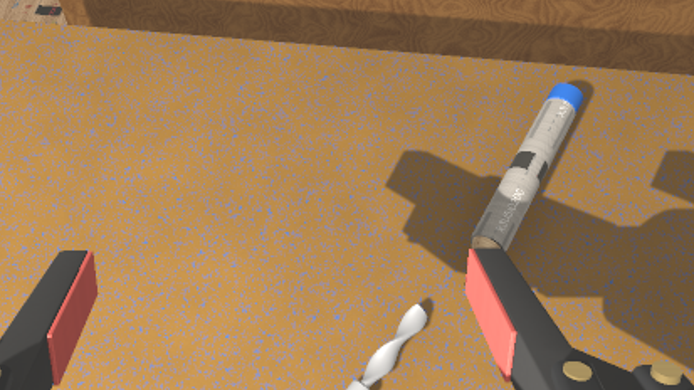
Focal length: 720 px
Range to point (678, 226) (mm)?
318

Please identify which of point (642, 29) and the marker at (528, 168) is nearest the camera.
marker at (528, 168)

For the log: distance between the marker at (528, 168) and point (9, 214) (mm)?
223

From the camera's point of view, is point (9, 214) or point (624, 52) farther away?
point (624, 52)

